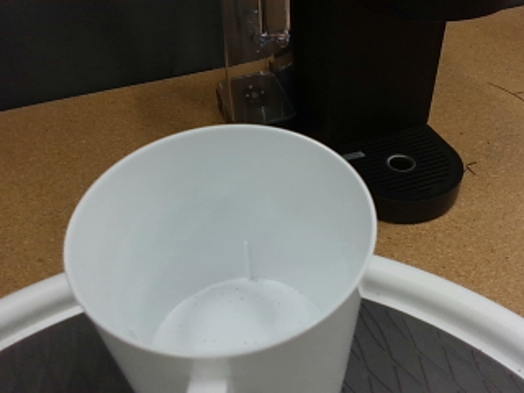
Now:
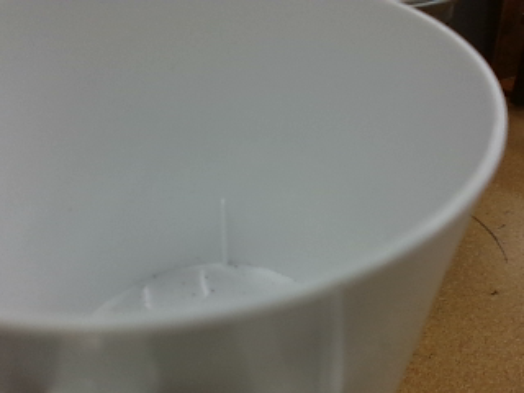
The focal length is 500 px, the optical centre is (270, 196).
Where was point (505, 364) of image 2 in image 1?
out of view
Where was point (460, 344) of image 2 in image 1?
[502, 213]
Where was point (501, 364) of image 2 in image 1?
out of view
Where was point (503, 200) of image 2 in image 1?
out of view
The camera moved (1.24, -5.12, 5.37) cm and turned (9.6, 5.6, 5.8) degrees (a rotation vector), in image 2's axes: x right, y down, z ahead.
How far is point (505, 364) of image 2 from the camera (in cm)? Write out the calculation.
Match in image 1: out of view, so can't triangulate
Depth ≈ 42.1 cm
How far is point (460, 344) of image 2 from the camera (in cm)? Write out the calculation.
Match in image 1: (502, 213)
Lens distortion: small
With the camera's turn undone = (502, 213) rotated by (-9.6, -5.6, -5.8) degrees = (453, 275)
Parallax in y = 275 − 344 = -69 px
Pixels from centre = 275 − 196 = 79 px
Depth = (focal length × move down − pixels from centre × move ahead) ÷ parallax = (500 × (-5.12) − 79 × 5.37) ÷ (-69) = (-2560 − 424.23) ÷ (-69) = -2984.23 ÷ (-69) = 43.2 cm
